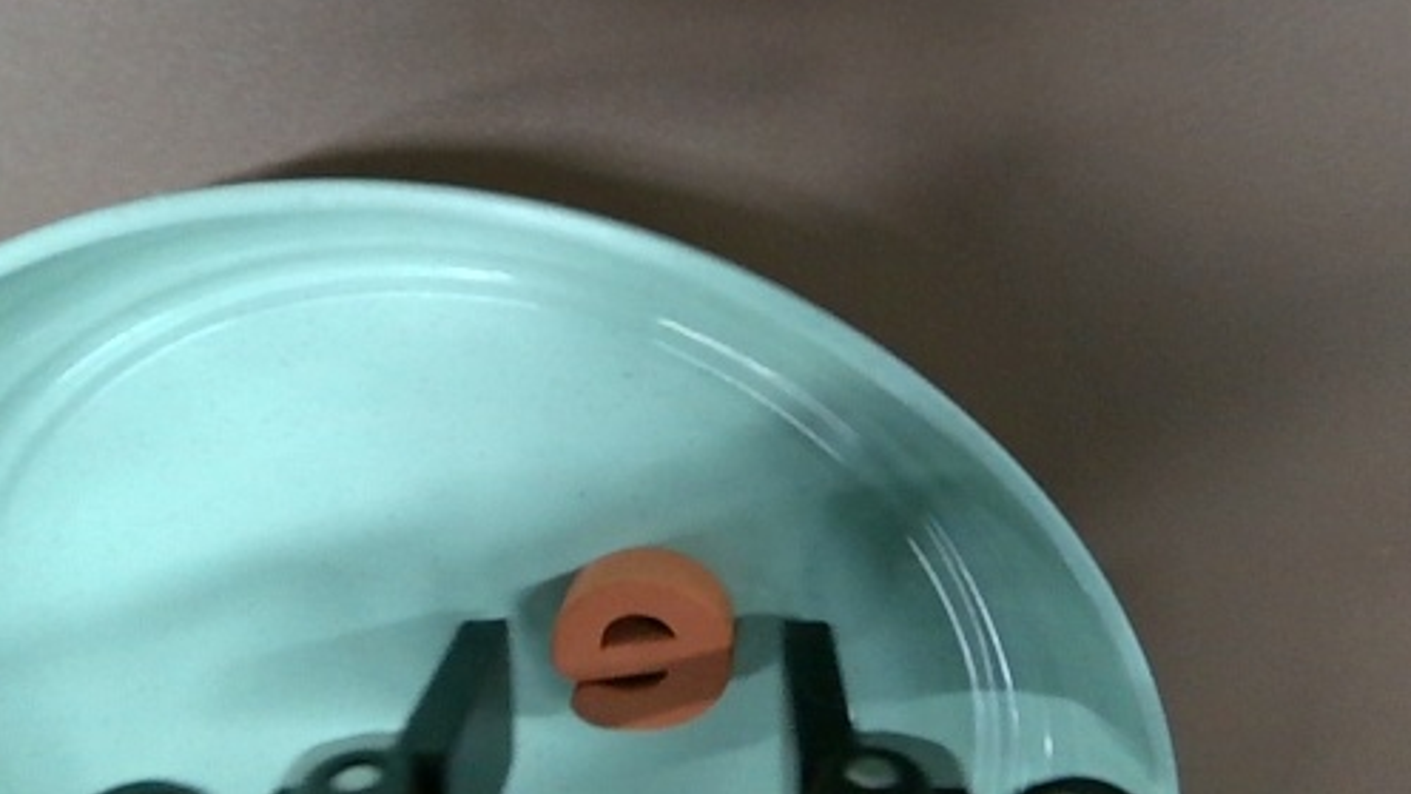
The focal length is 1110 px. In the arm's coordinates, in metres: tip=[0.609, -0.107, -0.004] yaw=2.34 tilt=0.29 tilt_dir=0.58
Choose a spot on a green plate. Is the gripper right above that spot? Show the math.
Green plate: pixel (135, 425)
Spot straight below the gripper: (642, 682)
Offset right in the image ≈ -0.066 m
Offset up in the image ≈ 0.045 m
Image right, in the arm's axes = (cos(yaw), sin(yaw)) = (cos(2.34), sin(2.34)) = (-0.696, 0.718)
Image up, in the arm's axes = (-sin(yaw), cos(yaw)) = (-0.718, -0.696)
Move = offset right × image right + offset up × image up = -0.066 × (-0.696, 0.718) + 0.045 × (-0.718, -0.696) = (0.014, -0.079) m
Target = tip + move = (0.609, -0.107) + (0.014, -0.079) = (0.623, -0.186) m
Distance to move = √(0.014² + (-0.079)²) = 0.080 m
Lined up (within 0.02 m)? 0.080 ≥ 0.02, so no
